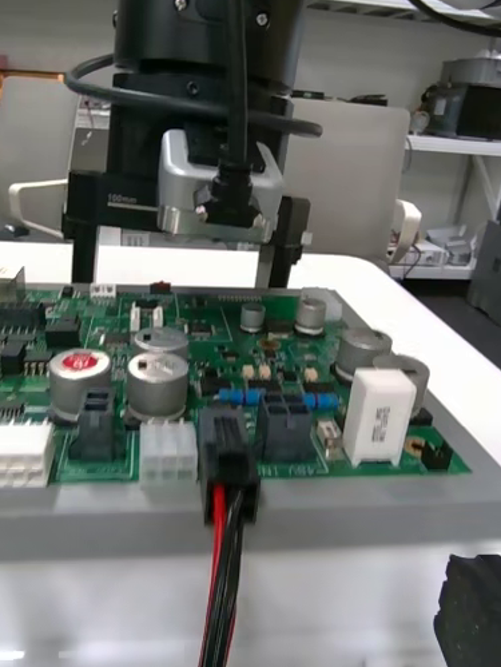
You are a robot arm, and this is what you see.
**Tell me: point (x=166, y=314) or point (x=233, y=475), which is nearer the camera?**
Should be point (x=233, y=475).

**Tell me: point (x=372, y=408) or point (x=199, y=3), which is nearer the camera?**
Looks like point (x=372, y=408).

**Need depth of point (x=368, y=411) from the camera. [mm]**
It's 148mm away.

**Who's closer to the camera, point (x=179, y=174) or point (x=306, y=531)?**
Point (x=306, y=531).

